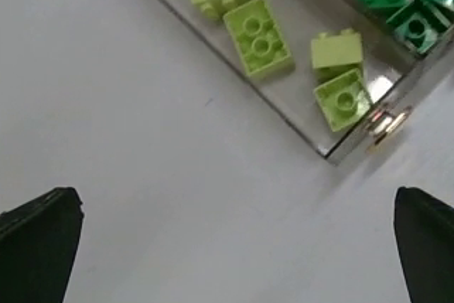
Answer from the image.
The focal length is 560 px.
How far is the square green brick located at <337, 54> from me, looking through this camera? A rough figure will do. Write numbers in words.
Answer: thirty-five centimetres
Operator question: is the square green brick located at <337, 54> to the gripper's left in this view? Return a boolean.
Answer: false
